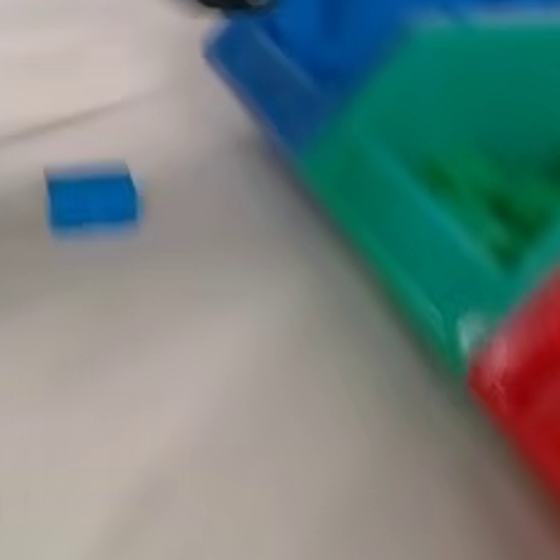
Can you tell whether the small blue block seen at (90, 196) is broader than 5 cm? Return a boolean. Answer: False
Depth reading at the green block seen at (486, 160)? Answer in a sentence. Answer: The camera is 34.6 cm from the green block seen at (486, 160).
